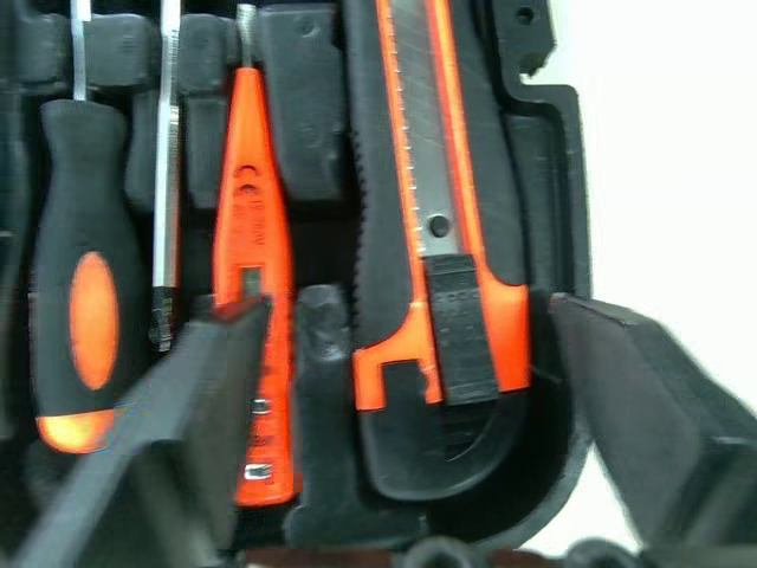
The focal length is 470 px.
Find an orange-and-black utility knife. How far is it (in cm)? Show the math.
Position in the image: (431, 238)
Opposite edges: (360, 250), (523, 246)
Size in the image = sqrt((523 - 360)**2 + (250 - 246)**2) = 163 px
Physical size ~ 3.7 cm
Distance = focal length * physical size / size in the image = 470 * 3.7 / 163 = 10.7 cm
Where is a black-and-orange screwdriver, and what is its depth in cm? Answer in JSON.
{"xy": [78, 296], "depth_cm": 10.5}
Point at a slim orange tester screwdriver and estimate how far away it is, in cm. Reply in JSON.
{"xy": [244, 291], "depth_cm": 11.0}
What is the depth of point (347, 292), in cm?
11.7
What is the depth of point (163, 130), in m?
0.12
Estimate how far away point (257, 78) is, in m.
0.12
